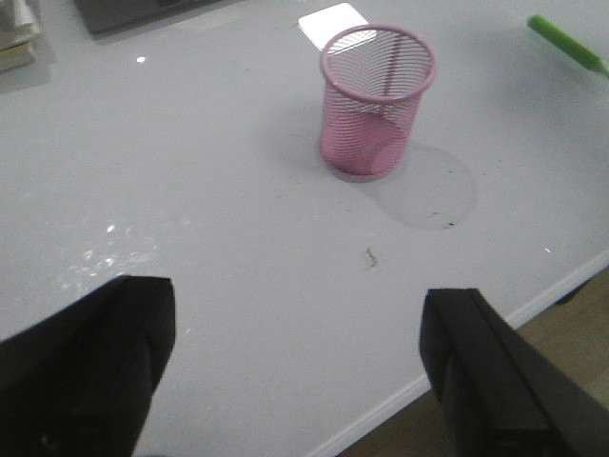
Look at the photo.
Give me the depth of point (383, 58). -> 39 centimeters
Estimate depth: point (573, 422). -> 7 centimeters
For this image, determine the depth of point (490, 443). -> 7 centimeters
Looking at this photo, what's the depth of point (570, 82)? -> 49 centimeters
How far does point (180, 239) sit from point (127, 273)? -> 5 centimeters
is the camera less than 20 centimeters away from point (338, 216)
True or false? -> false
